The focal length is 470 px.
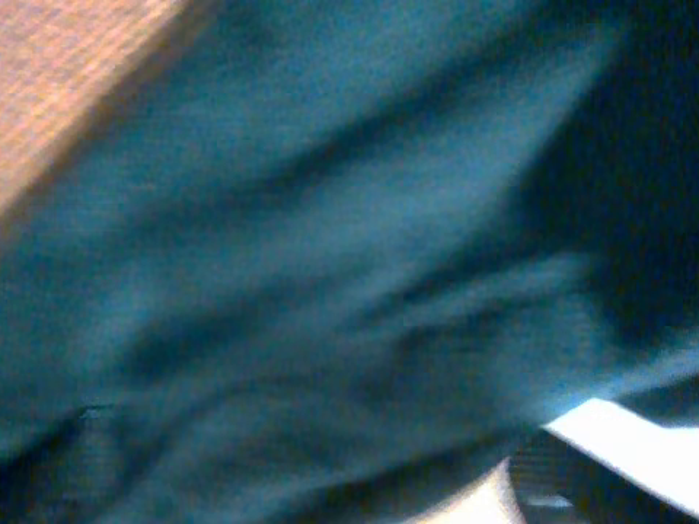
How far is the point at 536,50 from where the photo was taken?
3.71 inches

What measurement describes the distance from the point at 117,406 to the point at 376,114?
8.1 cm

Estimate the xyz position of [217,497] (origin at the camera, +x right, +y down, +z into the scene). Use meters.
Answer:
(-0.032, 0.056, 0.110)

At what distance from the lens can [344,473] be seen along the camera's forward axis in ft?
0.38

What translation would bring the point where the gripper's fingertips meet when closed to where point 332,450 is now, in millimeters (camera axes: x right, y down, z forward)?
(5, 10, 18)

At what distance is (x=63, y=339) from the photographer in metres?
0.09

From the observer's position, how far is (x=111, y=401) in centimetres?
9.5

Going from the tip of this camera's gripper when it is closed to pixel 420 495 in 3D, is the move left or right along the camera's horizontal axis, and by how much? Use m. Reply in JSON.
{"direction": "right", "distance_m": 0.026}

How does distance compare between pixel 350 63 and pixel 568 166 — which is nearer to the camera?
pixel 350 63

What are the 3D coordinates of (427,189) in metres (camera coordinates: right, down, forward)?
(0.016, -0.015, 0.099)

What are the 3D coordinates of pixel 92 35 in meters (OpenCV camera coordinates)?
(-0.043, -0.038, 0.074)

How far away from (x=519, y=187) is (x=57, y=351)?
10.2 cm

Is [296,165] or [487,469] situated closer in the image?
[296,165]

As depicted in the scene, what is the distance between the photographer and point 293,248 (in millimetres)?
96

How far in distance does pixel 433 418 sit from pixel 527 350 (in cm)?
2.7

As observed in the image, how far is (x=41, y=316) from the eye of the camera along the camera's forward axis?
86 mm

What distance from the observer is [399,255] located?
103 mm

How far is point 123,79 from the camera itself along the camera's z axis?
0.08 meters

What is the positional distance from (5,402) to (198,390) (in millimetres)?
38

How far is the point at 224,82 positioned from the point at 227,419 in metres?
0.07

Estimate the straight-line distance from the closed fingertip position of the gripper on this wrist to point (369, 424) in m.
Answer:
0.02

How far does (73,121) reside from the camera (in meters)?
0.08

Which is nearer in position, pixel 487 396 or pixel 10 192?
pixel 10 192

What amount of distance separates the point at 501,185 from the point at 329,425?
67 mm

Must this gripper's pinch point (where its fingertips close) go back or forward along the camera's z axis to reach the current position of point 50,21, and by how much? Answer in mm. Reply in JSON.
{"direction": "back", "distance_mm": 22}
